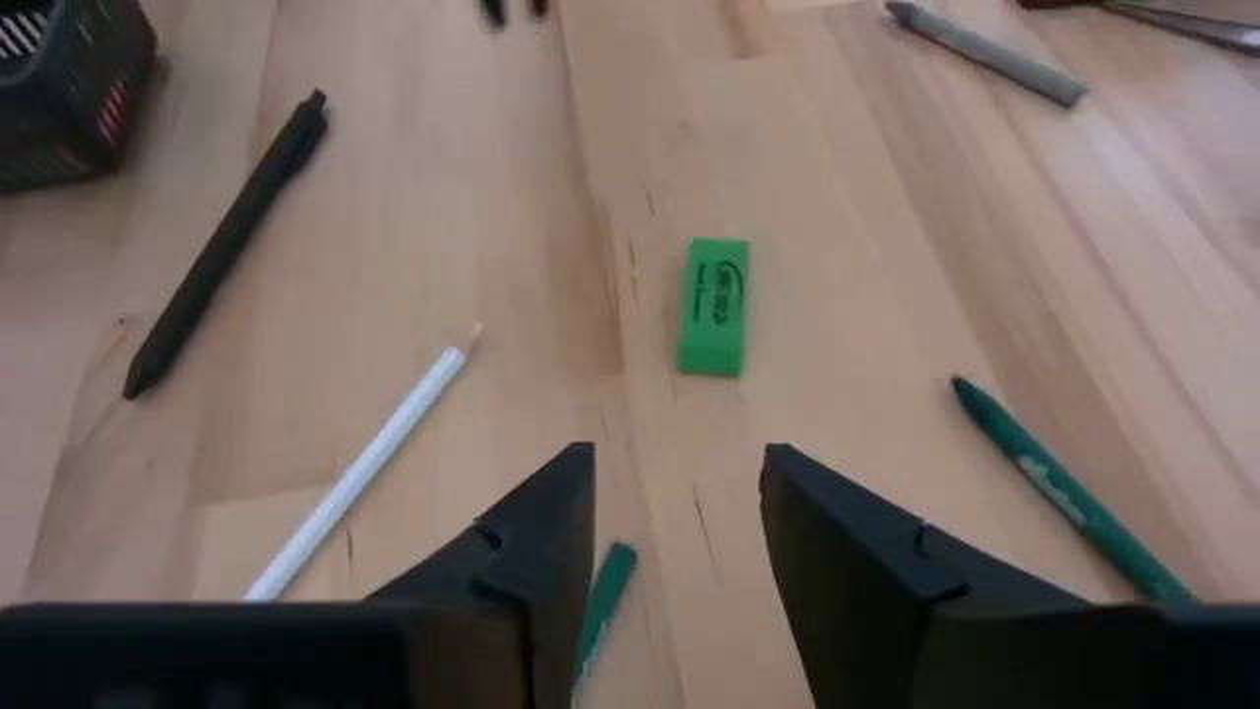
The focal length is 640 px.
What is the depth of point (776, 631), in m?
0.17
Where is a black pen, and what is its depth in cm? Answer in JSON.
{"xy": [221, 247], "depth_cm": 23.3}
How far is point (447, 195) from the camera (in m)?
0.25
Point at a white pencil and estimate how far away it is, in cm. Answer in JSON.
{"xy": [365, 475], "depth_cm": 19.0}
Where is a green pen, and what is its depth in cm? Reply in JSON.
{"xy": [1064, 493], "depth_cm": 17.1}
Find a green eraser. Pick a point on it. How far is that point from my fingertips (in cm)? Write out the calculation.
Where the fingertips would meet: at (686, 466), depth ~ 10.9 cm
Green eraser: at (715, 308), depth ~ 20.5 cm
Ahead = object depth - fingertip depth = 20.5 - 10.9 = 9.6 cm
Right of the fingertips ~ 1.9 cm
Down from the fingertips ~ -3.4 cm
Total distance = sqrt(ahead**2 + right**2 + down**2) = sqrt(9.6**2 + 1.9**2 + (-3.4)**2) = 10.4 cm
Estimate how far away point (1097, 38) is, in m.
0.26
